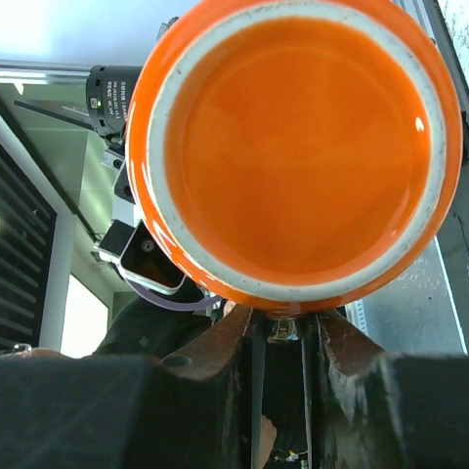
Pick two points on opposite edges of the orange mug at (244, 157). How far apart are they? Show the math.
Actual size ~ 8.3 cm
Edges: (127, 157), (460, 157)
Apparent size = 460 - 127 = 333 px
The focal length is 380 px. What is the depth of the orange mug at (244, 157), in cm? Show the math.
Depth = focal length * actual size / apparent size = 380 * 8.3 / 333 = 9.5 cm
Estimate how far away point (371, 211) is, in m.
0.097
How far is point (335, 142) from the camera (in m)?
0.097
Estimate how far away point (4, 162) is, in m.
2.840
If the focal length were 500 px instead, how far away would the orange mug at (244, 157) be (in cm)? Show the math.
Depth = focal length * actual size / apparent size = 500 * 8.3 / 333 = 12.5 cm
